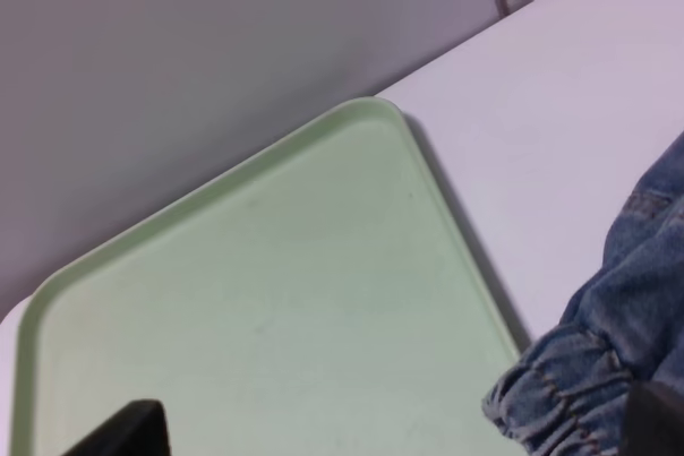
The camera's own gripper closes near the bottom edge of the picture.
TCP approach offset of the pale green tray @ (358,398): 7.3 inches
